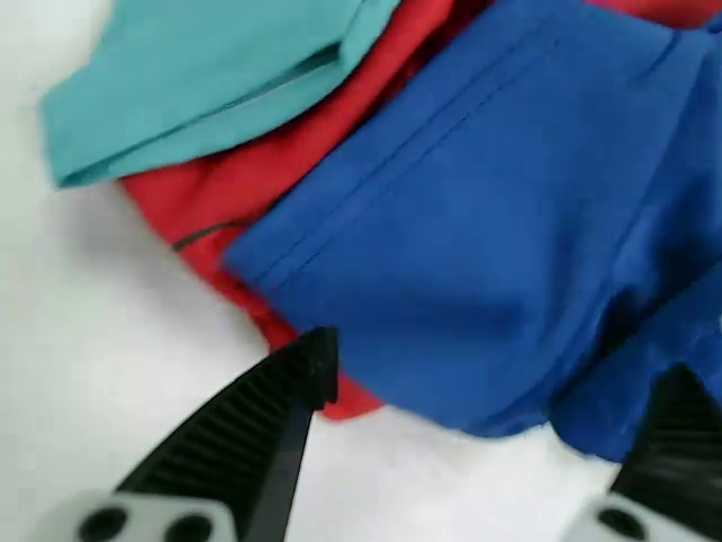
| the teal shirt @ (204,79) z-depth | 7.8 in. |
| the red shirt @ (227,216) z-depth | 8.0 in. |
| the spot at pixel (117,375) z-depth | 9.0 in. |
